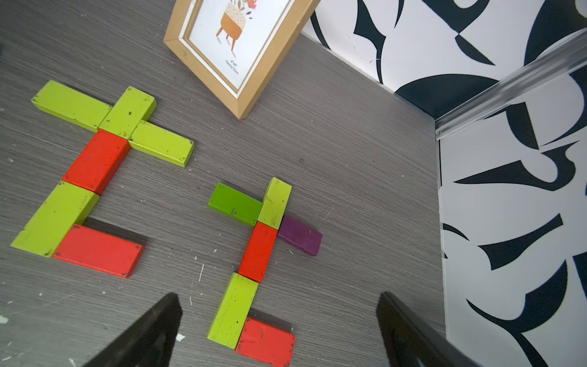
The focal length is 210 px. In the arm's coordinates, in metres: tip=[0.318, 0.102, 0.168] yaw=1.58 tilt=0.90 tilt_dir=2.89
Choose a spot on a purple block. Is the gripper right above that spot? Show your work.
Purple block: at (296, 233)
Where the gripper would land: (241, 287)
Error right in the picture ≈ 0.065 m
Error up in the picture ≈ 0.058 m
Picture right, in the arm's axes = (cos(yaw), sin(yaw)) = (cos(1.58), sin(1.58)) = (-0.009, 1.000)
Picture up, in the arm's axes = (-sin(yaw), cos(yaw)) = (-1.000, -0.009)
Move = error right * picture right + error up * picture up = 0.065 * (-0.009, 1.000) + 0.058 * (-1.000, -0.009) = (-0.059, 0.064) m
Goal = tip + move = (0.318, 0.102) + (-0.059, 0.064) = (0.259, 0.166) m
Distance to move = sqrt((-0.059)^2 + 0.064^2) = 0.087 m
Lined up (within 0.02 m)? 0.087 >= 0.02, so no
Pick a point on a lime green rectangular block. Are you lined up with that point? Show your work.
Lime green rectangular block: at (225, 329)
Where the gripper would land: (241, 287)
Error right in the picture ≈ -0.012 m
Error up in the picture ≈ -0.035 m
Picture right, in the arm's axes = (cos(yaw), sin(yaw)) = (cos(1.58), sin(1.58)) = (-0.009, 1.000)
Picture up, in the arm's axes = (-sin(yaw), cos(yaw)) = (-1.000, -0.009)
Move = error right * picture right + error up * picture up = -0.012 * (-0.009, 1.000) + (-0.035) * (-1.000, -0.009) = (0.035, -0.012) m
Goal = tip + move = (0.318, 0.102) + (0.035, -0.012) = (0.353, 0.090) m
Distance to move = sqrt(0.035^2 + (-0.012)^2) = 0.037 m
Lined up (within 0.02 m)? 0.037 >= 0.02, so no
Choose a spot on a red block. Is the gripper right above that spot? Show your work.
Red block: at (90, 249)
Where the gripper would land: (241, 287)
Error right in the picture ≈ -0.140 m
Error up in the picture ≈ 0.030 m
Picture right, in the arm's axes = (cos(yaw), sin(yaw)) = (cos(1.58), sin(1.58)) = (-0.009, 1.000)
Picture up, in the arm's axes = (-sin(yaw), cos(yaw)) = (-1.000, -0.009)
Move = error right * picture right + error up * picture up = -0.140 * (-0.009, 1.000) + 0.030 * (-1.000, -0.009) = (-0.029, -0.140) m
Goal = tip + move = (0.318, 0.102) + (-0.029, -0.140) = (0.289, -0.038) m
Distance to move = sqrt((-0.029)^2 + (-0.140)^2) = 0.143 m
Lined up (within 0.02 m)? 0.143 >= 0.02, so no
